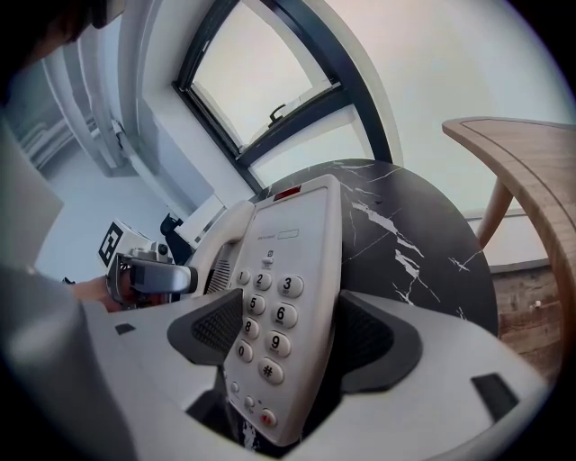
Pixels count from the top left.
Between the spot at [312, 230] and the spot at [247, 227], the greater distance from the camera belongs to the spot at [247, 227].
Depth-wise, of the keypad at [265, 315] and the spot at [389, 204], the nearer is the keypad at [265, 315].
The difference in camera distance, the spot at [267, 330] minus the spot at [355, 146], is -19.9 inches.
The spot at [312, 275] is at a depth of 3.2 inches.
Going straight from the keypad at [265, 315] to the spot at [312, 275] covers 1.7 inches.
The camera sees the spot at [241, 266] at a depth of 5.3 inches.
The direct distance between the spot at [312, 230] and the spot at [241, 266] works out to 3.3 inches.
